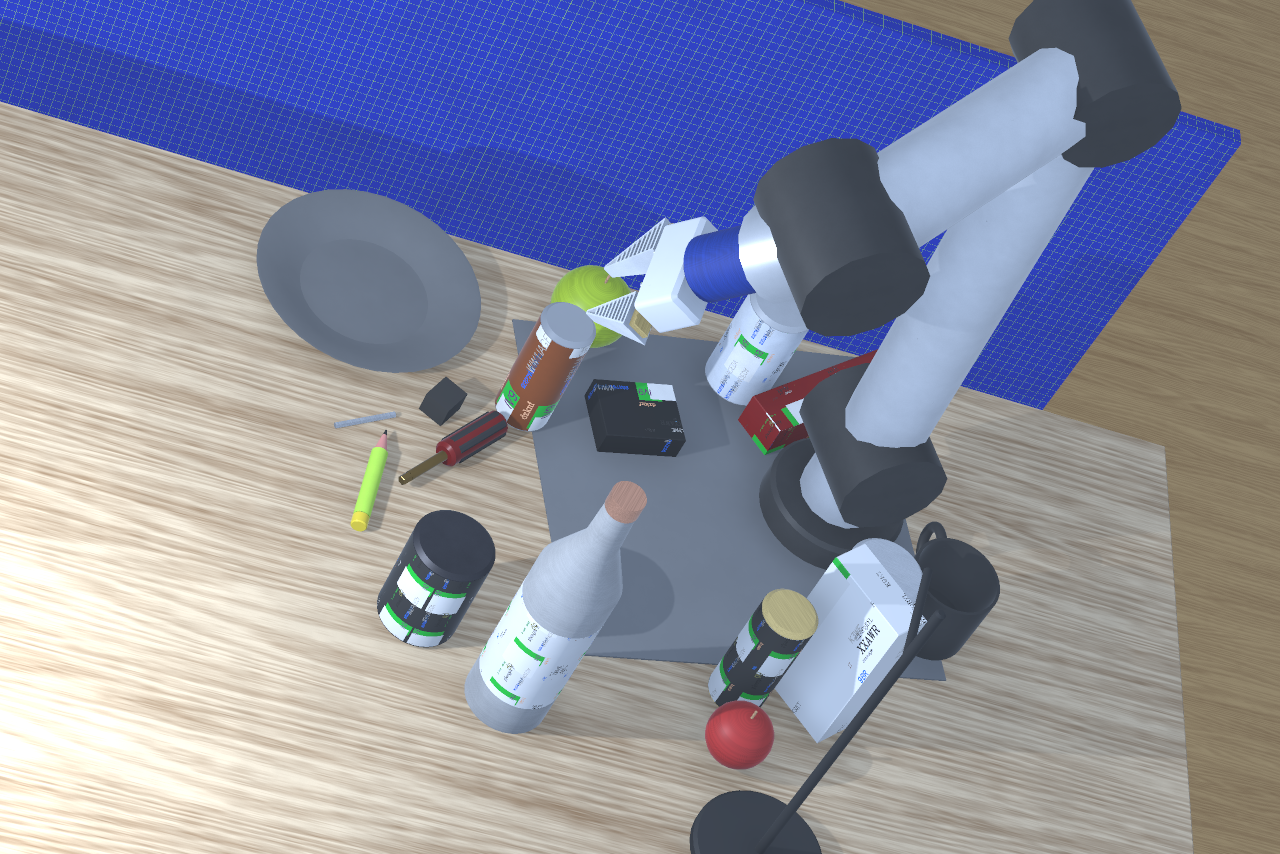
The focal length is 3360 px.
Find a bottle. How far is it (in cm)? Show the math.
Pixel: (553, 619)
Edge pixels: (524, 581), (600, 629)
Span in the image = √((600 − 524)² + (629 − 581)²) = 90 px
True span ≈ 7.4 cm
Distance = focal length × true span ÷ span in the image = 3360 × 7.4 ÷ 90 = 276.3 cm
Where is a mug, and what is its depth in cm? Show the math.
Pixel: (954, 590)
Edge pixels: (956, 539), (958, 650)
Span in the image = √((958 − 956)² + (650 − 539)²) = 111 px
True span ≈ 10.3 cm
Distance = focal length × true span ÷ span in the image = 3360 × 10.3 ÷ 111 = 311.8 cm
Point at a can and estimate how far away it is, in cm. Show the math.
Pixel: (436, 578)
Edge pixels: (401, 640), (470, 517)
Span in the image = √((470 − 401)² + (640 − 517)²) = 141 px
True span ≈ 12.6 cm
Distance = focal length × true span ÷ span in the image = 3360 × 12.6 ÷ 141 = 300.3 cm
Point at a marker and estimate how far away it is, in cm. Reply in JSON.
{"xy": [370, 485], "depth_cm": 297.8}
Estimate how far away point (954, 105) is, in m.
2.640
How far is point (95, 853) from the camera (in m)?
2.668
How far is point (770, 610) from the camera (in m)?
2.901
